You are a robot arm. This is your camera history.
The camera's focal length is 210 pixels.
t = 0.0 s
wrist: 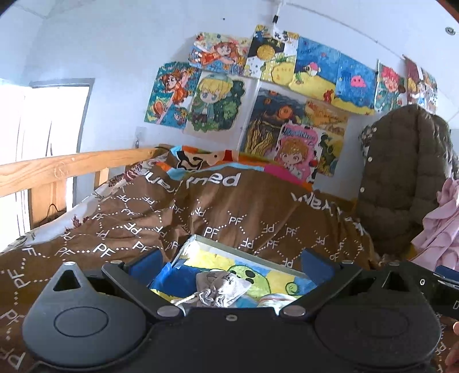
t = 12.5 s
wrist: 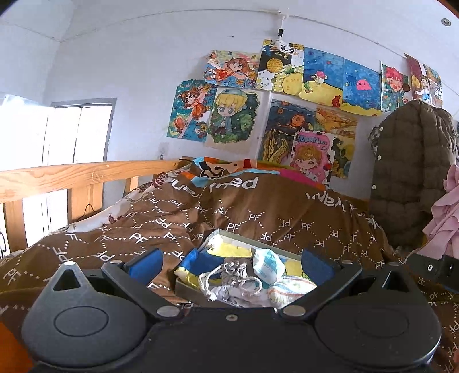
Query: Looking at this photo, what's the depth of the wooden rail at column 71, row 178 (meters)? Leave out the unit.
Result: 0.391
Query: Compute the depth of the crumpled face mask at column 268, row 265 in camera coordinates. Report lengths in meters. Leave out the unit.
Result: 0.386
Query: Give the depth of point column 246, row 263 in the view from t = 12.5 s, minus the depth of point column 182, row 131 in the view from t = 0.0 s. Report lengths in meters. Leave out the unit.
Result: -0.686
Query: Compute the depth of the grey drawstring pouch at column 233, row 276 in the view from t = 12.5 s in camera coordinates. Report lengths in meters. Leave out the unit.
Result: 0.357
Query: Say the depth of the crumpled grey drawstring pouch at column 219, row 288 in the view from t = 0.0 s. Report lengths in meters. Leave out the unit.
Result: 0.305
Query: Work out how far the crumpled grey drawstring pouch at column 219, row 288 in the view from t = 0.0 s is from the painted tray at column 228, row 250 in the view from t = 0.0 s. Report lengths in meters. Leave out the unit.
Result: 0.197
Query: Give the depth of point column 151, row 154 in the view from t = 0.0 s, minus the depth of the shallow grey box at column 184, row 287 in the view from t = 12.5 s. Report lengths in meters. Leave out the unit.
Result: 0.564
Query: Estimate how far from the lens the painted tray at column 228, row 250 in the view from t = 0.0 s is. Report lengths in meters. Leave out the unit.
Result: 0.501
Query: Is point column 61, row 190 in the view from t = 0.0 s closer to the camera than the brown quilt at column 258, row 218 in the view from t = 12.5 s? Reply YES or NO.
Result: YES
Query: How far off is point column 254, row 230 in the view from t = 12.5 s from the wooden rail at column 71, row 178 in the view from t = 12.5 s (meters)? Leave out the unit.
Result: 0.497
